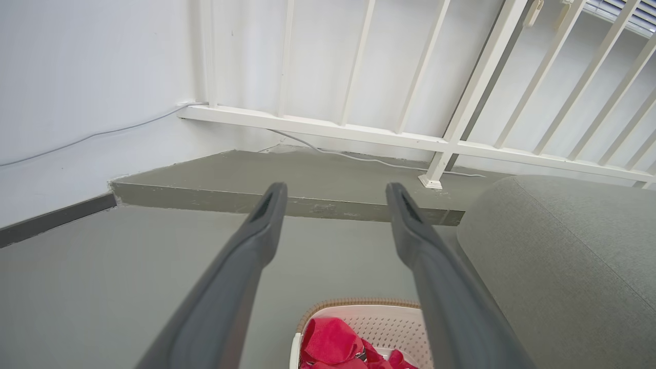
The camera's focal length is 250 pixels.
nearer item, pixel (458, 215) vs pixel (478, 136) - pixel (458, 215)
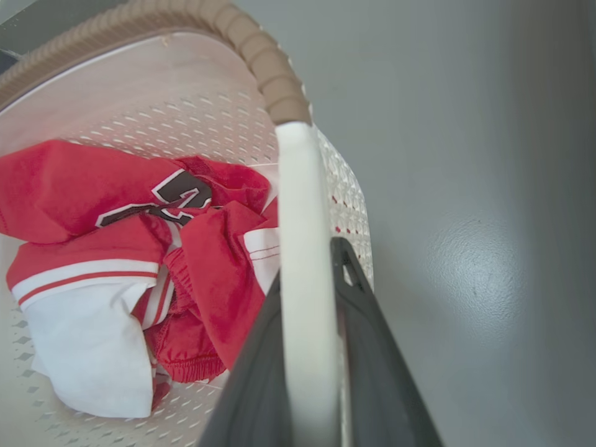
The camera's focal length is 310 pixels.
nearer item, pixel (232, 200) vs pixel (95, 93) - pixel (95, 93)
